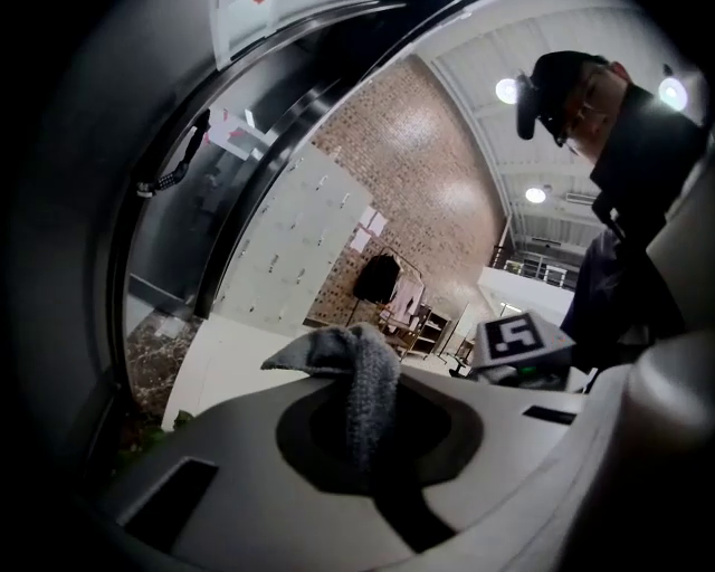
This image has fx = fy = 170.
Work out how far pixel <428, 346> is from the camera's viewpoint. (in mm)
About 3163 mm

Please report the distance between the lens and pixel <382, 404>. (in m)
About 0.081 m

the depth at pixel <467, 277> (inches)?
About 144.3 in

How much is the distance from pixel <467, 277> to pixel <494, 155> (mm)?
About 3231 mm

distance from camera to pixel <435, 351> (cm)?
About 362.7 cm

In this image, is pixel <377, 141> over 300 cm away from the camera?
No

